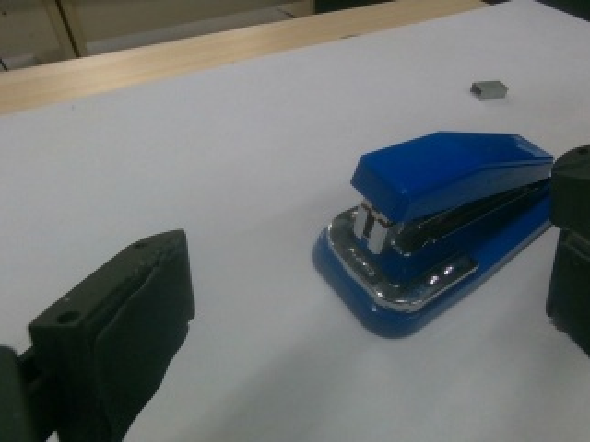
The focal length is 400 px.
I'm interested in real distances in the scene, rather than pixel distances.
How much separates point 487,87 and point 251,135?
0.18 meters

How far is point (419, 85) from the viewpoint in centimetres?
29.0

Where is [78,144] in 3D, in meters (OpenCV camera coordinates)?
(-0.115, -0.041, 0.224)

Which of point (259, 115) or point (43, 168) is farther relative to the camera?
point (259, 115)

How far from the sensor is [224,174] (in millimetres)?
212

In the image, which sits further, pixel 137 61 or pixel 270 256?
pixel 137 61

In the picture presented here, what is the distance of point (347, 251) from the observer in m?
0.16

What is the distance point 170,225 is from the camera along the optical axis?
0.19 m

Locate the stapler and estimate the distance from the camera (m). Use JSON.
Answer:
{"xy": [441, 227], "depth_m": 0.155}

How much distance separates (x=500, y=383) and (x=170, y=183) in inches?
6.74

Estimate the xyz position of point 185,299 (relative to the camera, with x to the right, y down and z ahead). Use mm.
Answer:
(-23, 17, 87)

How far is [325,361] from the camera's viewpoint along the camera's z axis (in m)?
0.14

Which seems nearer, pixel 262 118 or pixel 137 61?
pixel 262 118

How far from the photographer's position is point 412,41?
344 millimetres

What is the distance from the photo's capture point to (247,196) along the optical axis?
0.20 m

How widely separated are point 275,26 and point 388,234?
1.106 feet

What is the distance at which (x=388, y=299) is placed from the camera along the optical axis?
14.5 centimetres
